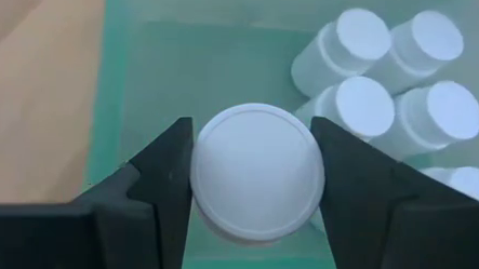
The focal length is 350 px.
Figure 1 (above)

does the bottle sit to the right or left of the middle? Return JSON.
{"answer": "right"}
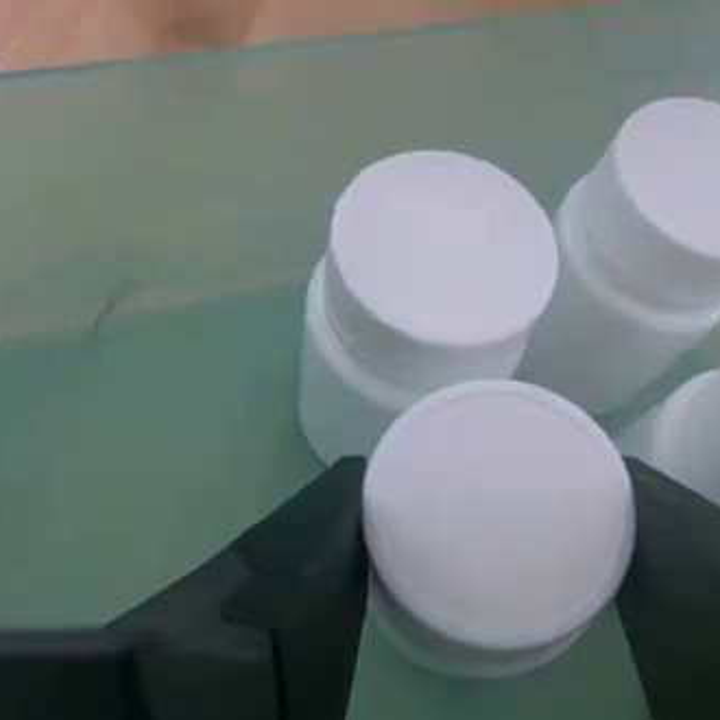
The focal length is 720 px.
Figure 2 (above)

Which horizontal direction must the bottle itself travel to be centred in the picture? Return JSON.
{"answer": "left"}
